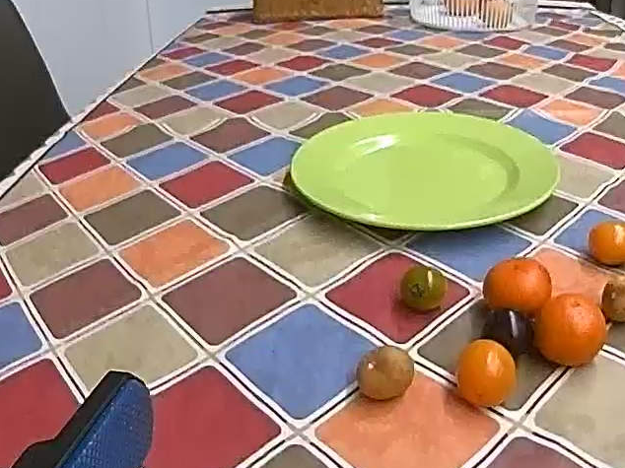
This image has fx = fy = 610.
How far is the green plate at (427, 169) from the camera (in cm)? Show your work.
Real size: about 21.6 cm
Opposite edges: (290, 170), (558, 170)
Size in the image = 558 - 290 = 268 px
Depth = focal length * real size / size in the image = 610 * 21.6 / 268 = 49.2 cm
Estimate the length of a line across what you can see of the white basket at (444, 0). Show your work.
Real size: about 23.0 cm
Opposite edges: (409, 1), (537, 1)
Size in the image = 537 - 409 = 128 px
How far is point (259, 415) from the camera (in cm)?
28.4
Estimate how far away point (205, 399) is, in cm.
29.0
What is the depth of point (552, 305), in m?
0.312
